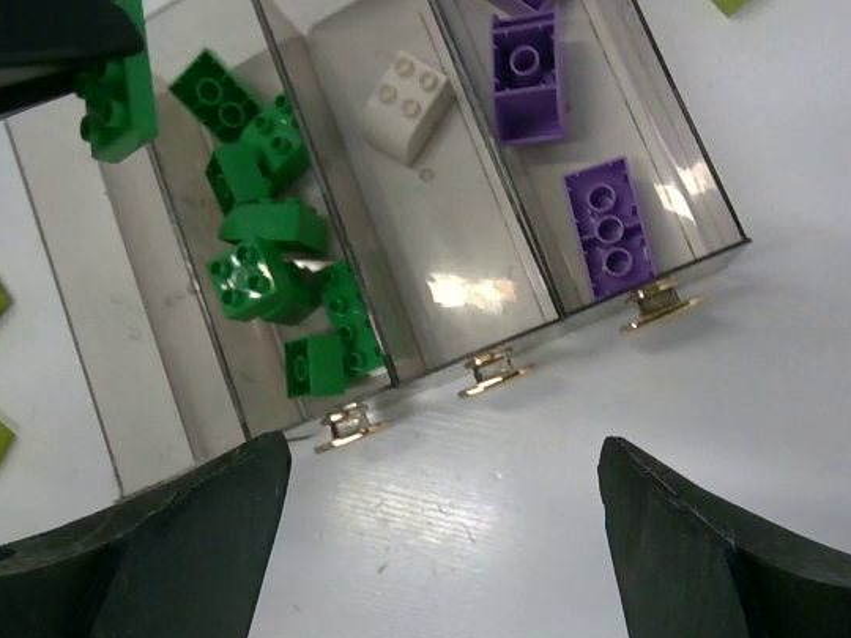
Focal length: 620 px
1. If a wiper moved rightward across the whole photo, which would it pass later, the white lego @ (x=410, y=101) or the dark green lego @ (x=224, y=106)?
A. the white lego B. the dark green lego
A.
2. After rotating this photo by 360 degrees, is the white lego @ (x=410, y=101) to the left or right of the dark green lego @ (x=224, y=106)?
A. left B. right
B.
